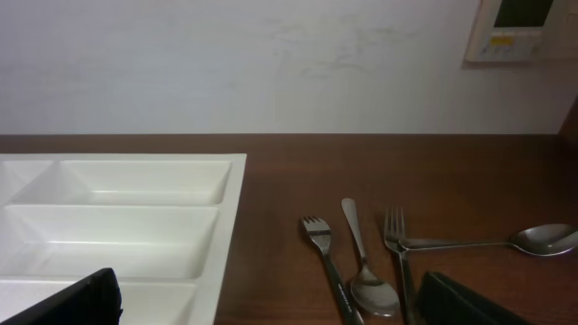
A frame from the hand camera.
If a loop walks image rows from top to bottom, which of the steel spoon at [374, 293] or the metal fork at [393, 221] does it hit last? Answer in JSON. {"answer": "the steel spoon"}
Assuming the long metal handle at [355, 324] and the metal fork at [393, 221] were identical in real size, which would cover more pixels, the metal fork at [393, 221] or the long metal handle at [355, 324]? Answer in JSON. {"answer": "the long metal handle"}
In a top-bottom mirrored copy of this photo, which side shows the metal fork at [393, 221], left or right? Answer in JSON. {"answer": "right"}
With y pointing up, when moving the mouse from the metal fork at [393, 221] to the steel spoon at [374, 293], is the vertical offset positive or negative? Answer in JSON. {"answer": "negative"}
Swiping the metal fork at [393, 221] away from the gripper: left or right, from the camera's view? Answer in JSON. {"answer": "right"}
